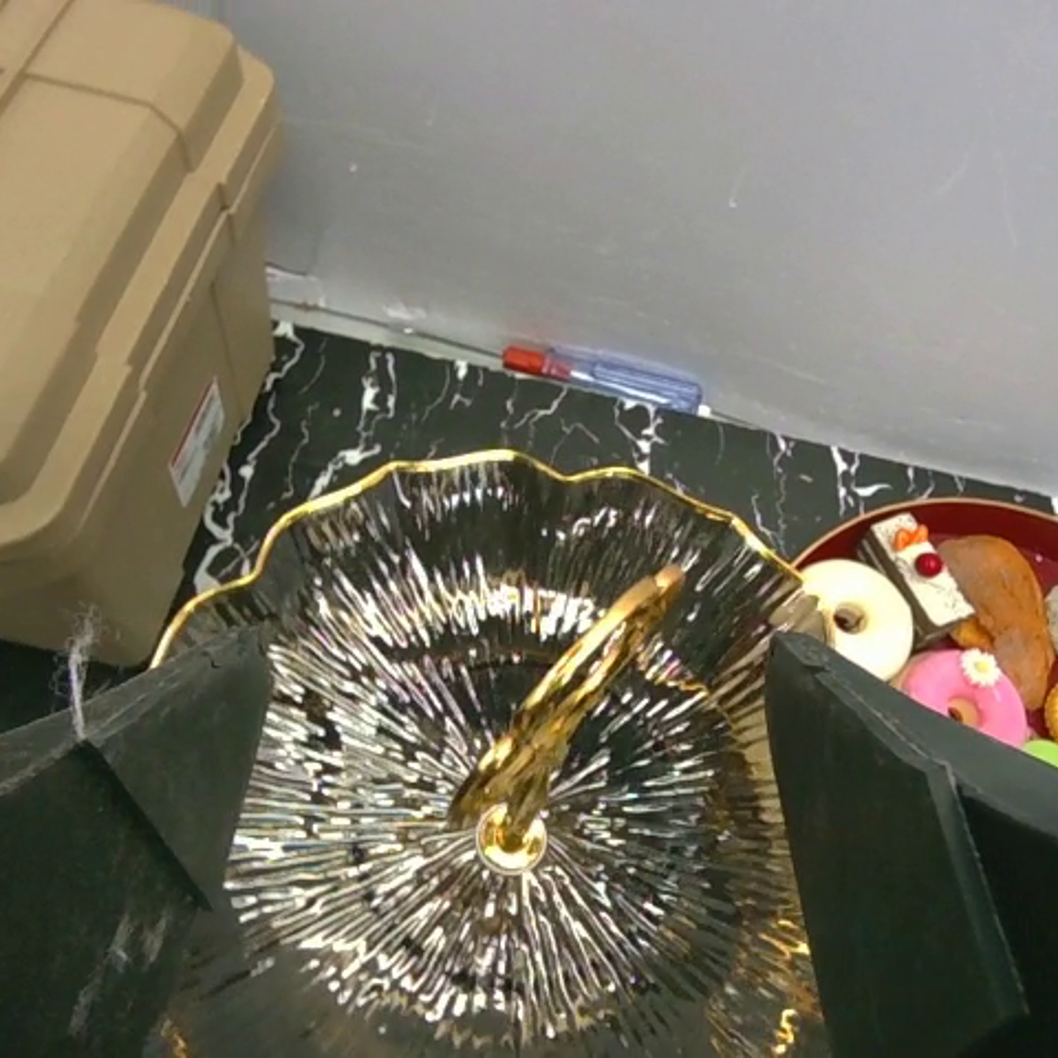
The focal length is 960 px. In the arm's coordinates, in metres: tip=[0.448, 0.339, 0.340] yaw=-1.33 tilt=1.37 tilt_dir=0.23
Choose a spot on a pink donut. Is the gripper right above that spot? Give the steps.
Pink donut: at (957, 682)
Going straight down, the gripper lands at: (485, 809)
Gap right in the image ~ 0.237 m
Gap up in the image ~ 0.106 m
Image right, in the arm's axes = (cos(yaw), sin(yaw)) = (cos(-1.33), sin(-1.33)) = (0.238, -0.971)
Image up, in the arm's axes = (-sin(yaw), cos(yaw)) = (0.971, 0.238)
Move = gap right * image right + gap up * image up = 0.237 * (0.238, -0.971) + 0.106 * (0.971, 0.238) = (0.159, -0.205) m
Goal = tip + move = (0.448, 0.339) + (0.159, -0.205) = (0.607, 0.134) m
Distance to move = sqrt(0.159**2 + (-0.205)**2) = 0.259 m
Lined up (within 0.02 m)? 0.259 >= 0.02, so no
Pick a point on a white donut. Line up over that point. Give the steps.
White donut: at (858, 596)
Going straight down, the gripper lands at: (485, 809)
Gap right in the image ~ 0.192 m
Gap up in the image ~ 0.150 m
Image right, in the arm's axes = (cos(yaw), sin(yaw)) = (cos(-1.33), sin(-1.33)) = (0.238, -0.971)
Image up, in the arm's axes = (-sin(yaw), cos(yaw)) = (0.971, 0.238)
Move = gap right * image right + gap up * image up = 0.192 * (0.238, -0.971) + 0.150 * (0.971, 0.238) = (0.191, -0.151) m
Goal = tip + move = (0.448, 0.339) + (0.191, -0.151) = (0.639, 0.188) m
Distance to move = sqrt(0.191**2 + (-0.151)**2) = 0.243 m
Lined up before moving (within 0.02 m)? 0.243 >= 0.02, so no
